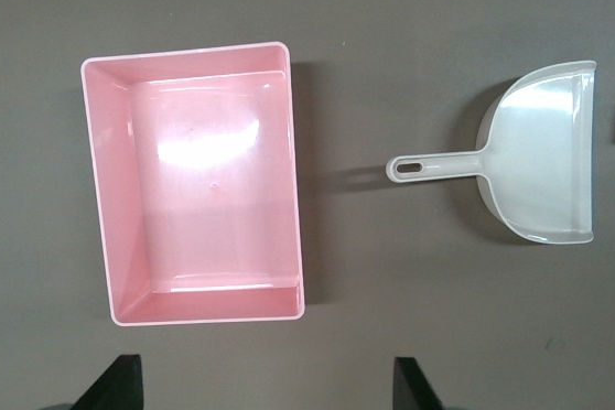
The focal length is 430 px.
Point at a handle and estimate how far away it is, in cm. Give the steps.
Position in the image: (427, 171)
Edge pixels: (386, 170), (480, 164)
Apparent span = √((480 - 386)² + (170 - 164)²) = 94 px
Real span ≈ 12.0 cm
Depth = focal length × real span / apparent span = 430 × 12.0 / 94 = 54.9 cm
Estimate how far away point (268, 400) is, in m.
0.631
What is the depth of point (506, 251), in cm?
58.9
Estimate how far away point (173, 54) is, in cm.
47.9
